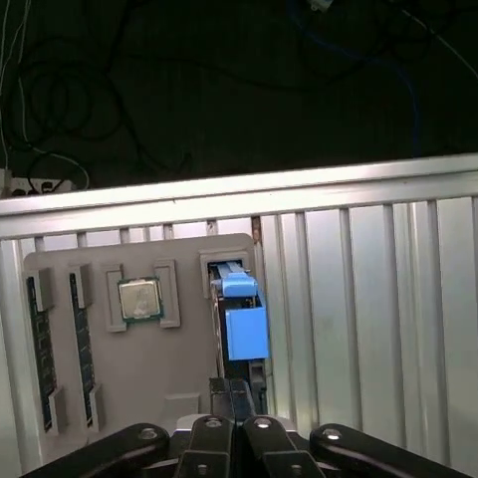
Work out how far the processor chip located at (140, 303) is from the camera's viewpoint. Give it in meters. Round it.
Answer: 0.34 m.
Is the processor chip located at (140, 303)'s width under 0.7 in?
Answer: No.
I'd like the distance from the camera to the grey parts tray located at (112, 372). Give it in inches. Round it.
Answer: 14 in.
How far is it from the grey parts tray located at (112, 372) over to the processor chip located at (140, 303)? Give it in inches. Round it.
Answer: 3 in.
